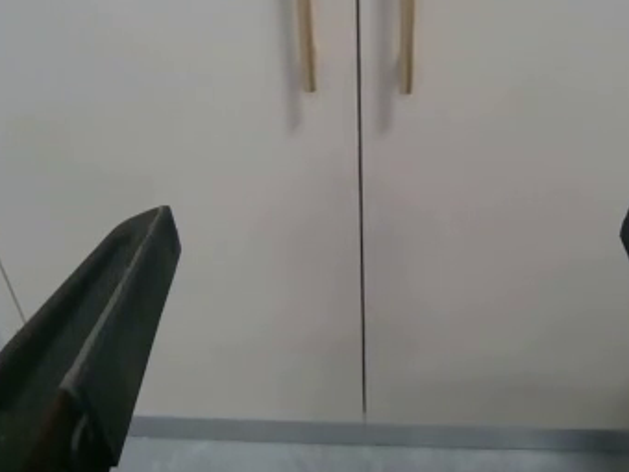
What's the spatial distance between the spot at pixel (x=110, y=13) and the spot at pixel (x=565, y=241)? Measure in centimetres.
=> 45.9 centimetres.
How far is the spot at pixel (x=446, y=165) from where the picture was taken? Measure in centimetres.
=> 55.3 centimetres.
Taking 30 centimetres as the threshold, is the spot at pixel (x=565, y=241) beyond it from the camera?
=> Yes.
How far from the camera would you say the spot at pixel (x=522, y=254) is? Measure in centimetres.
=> 60.2 centimetres.
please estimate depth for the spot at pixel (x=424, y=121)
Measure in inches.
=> 20.9 inches.
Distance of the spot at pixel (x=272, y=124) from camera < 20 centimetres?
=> No.
